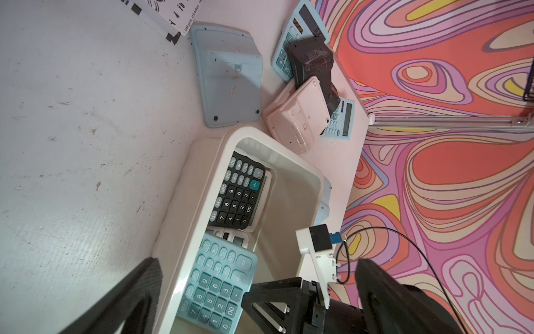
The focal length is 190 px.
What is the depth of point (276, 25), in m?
0.388
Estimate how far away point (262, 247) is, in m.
0.371
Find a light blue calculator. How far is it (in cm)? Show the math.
Location: (338, 130)
Opposite edges: (335, 137), (344, 98)
Size in the image = √((344 − 335)² + (137 − 98)²) = 40 px
Physical size ≈ 11.8 cm
Distance = focal length × physical size ÷ size in the image = 190 × 11.8 ÷ 40 = 56.0 cm
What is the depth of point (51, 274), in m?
0.217
